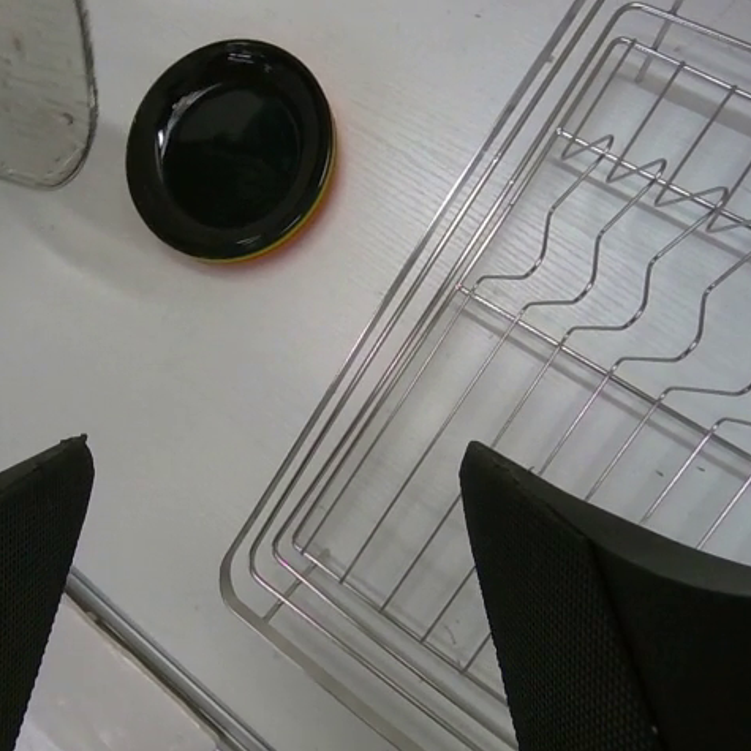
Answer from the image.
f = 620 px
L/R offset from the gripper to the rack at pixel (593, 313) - 184 millimetres to the right
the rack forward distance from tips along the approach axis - 192 millimetres
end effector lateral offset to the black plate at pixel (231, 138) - 44 millimetres to the left
